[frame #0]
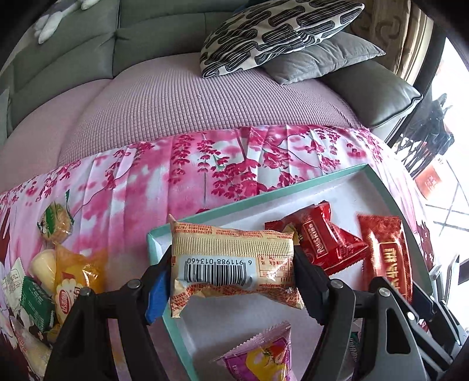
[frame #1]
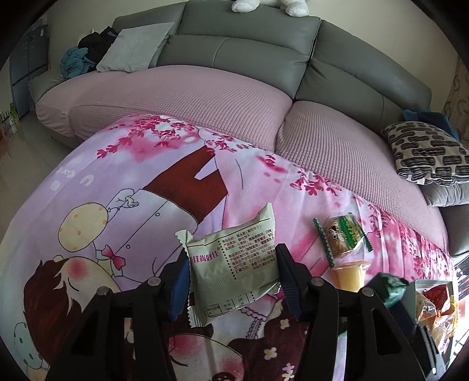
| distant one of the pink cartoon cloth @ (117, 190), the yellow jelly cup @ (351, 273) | pink cartoon cloth |
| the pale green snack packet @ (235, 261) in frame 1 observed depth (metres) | 0.101 |
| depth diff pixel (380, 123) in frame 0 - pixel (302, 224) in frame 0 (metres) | 0.203 |
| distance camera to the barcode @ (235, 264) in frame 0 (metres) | 0.082 |
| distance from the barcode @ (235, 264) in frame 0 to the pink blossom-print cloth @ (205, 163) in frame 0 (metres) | 0.151 |
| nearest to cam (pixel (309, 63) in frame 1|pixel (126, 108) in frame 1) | pixel (126, 108) in frame 1 |
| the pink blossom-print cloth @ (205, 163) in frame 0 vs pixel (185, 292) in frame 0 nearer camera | pixel (185, 292) in frame 0 |
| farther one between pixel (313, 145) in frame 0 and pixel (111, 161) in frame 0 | pixel (313, 145) in frame 0 |
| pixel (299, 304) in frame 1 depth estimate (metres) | 0.064 |
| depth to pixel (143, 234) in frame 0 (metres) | 0.156 |
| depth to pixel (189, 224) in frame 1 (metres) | 0.166 |
